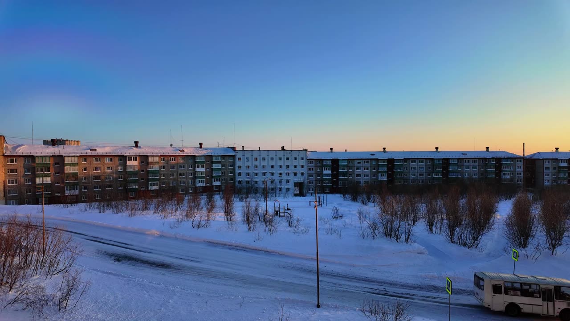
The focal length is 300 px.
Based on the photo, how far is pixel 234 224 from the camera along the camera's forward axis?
3475cm

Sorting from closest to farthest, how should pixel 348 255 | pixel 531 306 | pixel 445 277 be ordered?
pixel 531 306
pixel 445 277
pixel 348 255

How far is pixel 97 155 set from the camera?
60.6 meters

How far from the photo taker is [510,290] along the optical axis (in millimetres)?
16203

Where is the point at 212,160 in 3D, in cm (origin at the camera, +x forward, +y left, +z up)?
(7575, 1856, -6)

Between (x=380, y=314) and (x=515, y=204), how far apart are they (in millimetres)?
27992

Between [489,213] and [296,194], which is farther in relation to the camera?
[296,194]

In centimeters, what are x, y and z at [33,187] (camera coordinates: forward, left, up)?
(5409, 4577, -482)

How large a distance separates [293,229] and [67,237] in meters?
21.6

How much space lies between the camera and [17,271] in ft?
47.6

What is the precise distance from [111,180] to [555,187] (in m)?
95.0

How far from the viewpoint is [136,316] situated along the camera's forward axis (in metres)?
13.7

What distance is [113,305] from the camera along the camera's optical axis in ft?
47.8

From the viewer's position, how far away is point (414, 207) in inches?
1458

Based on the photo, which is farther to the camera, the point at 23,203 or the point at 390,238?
the point at 23,203

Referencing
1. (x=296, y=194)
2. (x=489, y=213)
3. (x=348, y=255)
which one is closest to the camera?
(x=348, y=255)

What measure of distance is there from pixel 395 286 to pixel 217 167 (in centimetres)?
6163

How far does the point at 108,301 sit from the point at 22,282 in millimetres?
4348

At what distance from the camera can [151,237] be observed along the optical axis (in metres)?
29.6

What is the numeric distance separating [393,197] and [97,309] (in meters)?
41.7

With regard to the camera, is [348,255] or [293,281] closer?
[293,281]

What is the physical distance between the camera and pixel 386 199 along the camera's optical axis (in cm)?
4078

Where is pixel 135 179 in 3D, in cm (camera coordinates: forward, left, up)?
(6384, 3220, -397)
